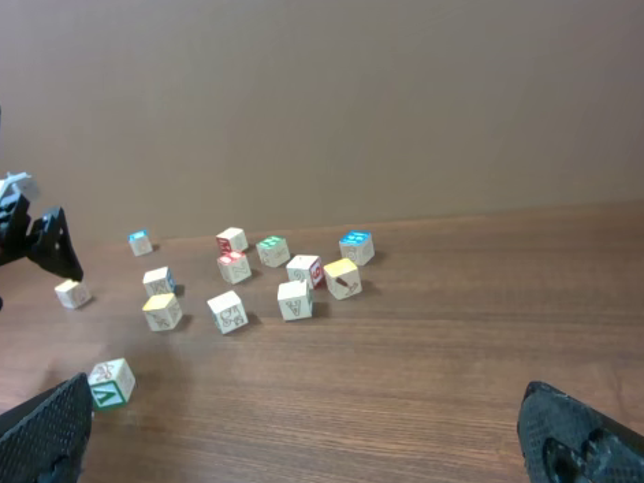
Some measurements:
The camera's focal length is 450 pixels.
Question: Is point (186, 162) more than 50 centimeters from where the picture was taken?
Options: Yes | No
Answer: Yes

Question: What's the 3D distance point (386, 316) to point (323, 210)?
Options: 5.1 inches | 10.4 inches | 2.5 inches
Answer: 10.4 inches

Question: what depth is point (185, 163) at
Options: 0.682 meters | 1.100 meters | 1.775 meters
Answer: 0.682 meters

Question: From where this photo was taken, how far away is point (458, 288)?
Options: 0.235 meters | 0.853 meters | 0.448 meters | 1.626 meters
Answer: 0.448 meters

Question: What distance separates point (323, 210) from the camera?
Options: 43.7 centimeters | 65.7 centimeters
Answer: 65.7 centimeters

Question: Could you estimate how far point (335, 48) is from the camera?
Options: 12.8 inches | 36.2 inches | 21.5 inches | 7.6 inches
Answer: 21.5 inches

